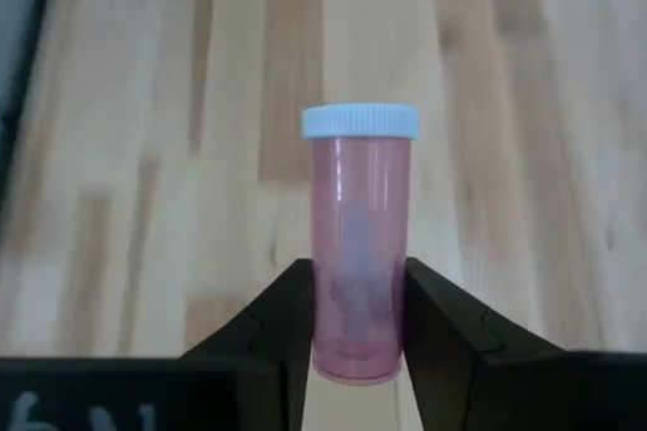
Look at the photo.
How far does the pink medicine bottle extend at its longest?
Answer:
about 0.062 m
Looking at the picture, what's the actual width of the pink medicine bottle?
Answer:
about 0.021 m
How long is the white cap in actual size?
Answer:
about 0.026 m
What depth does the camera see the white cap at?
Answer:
about 0.085 m
